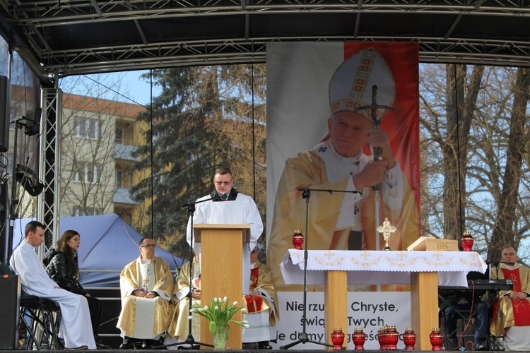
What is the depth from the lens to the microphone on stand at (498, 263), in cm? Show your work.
Opposite edges: (486, 263), (515, 264)
Actual size across the view ≈ 34.5 cm
Apparent size = √((515 - 486)² + (264 - 263)²) = 29 px
Focal length ≈ 790 px
Distance = focal length · actual size / apparent size = 790 · 34.5 / 29 = 939.8 cm
